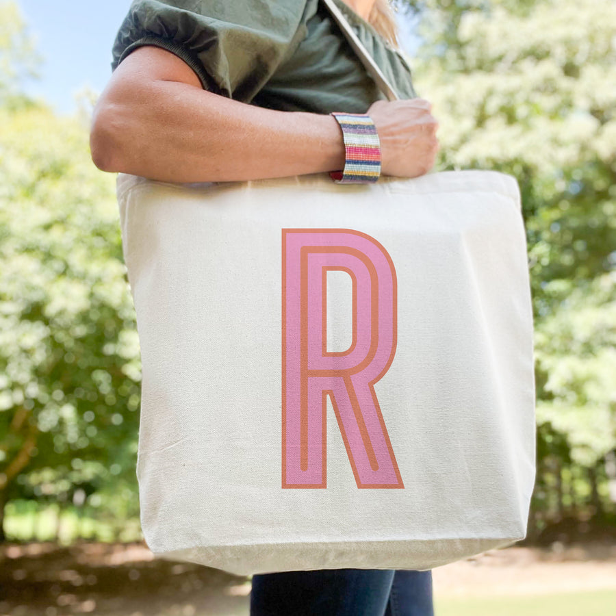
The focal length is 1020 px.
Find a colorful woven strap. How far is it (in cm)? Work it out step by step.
Location: (358, 149)
Endpoints: (356, 113), (361, 183)
Size in the image = sqrt((361 - 356)^2 + (183 - 113)^2) = 70 px
True size: about 7.0 cm
Distance from the camera = focal length * true size / size in the image = 1020 * 7.0 / 70 = 102.0 cm
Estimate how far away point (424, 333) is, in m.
0.993
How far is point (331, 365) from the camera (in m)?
0.987
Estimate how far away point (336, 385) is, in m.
0.981
